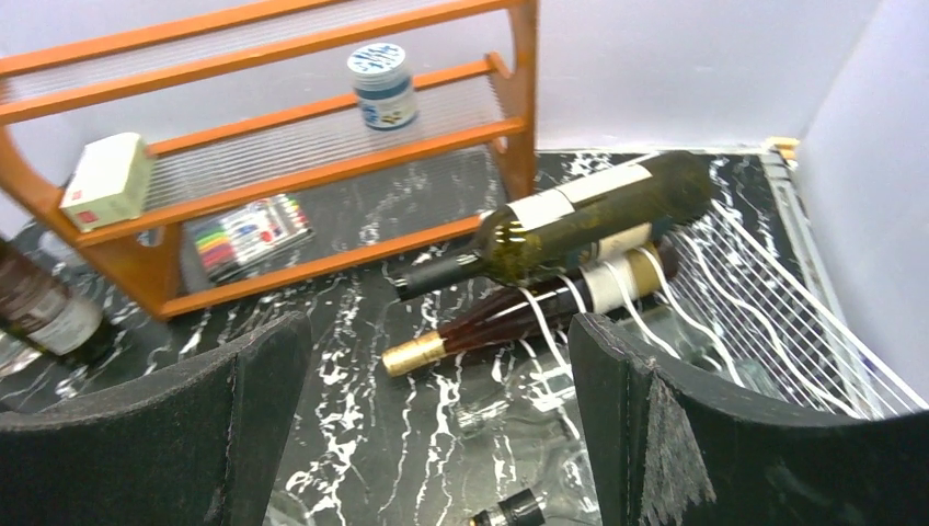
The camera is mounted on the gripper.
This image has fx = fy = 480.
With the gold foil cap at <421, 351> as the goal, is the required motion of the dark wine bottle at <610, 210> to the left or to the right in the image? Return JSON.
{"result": "left"}

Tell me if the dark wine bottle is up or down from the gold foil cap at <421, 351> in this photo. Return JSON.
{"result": "up"}

